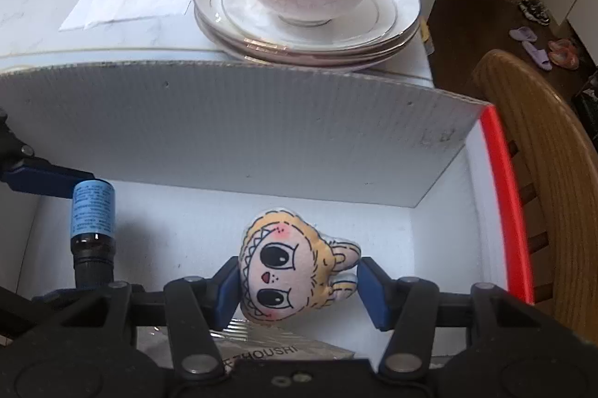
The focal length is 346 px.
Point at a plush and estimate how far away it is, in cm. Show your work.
Location: (292, 275)
Opposite edges: (298, 215), (302, 312)
Size in the image = √((302 - 298)² + (312 - 215)²) = 97 px
Actual size ≈ 3.8 cm
Distance from the camera = focal length × actual size / size in the image = 346 × 3.8 / 97 = 13.6 cm
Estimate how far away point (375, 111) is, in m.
0.148
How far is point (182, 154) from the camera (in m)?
0.187
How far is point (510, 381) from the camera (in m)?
0.046
